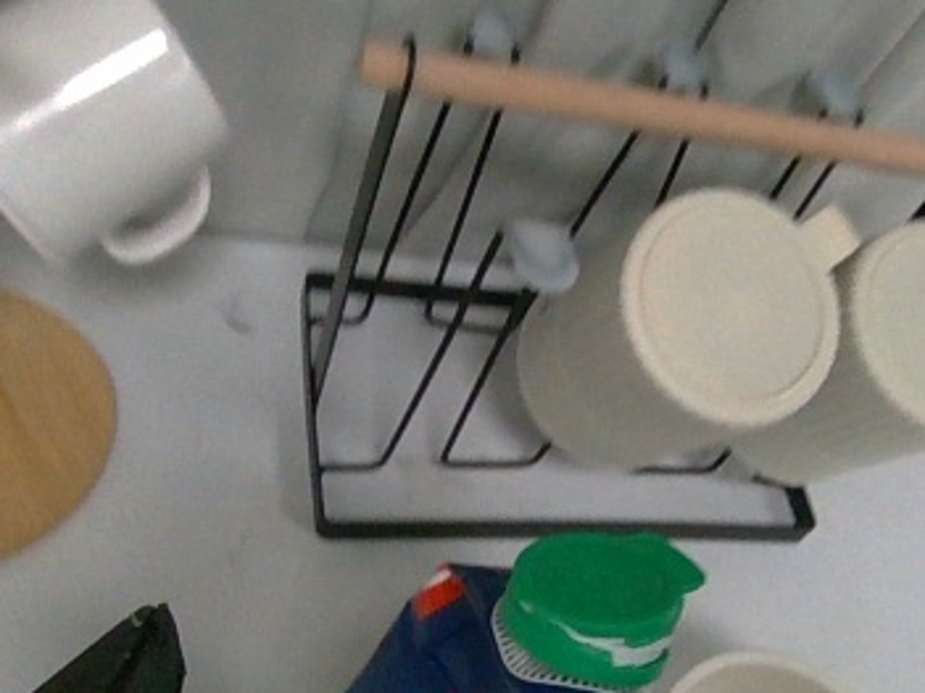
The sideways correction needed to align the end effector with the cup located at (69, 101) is 4.9 in left.
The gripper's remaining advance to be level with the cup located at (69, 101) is 8.3 in.
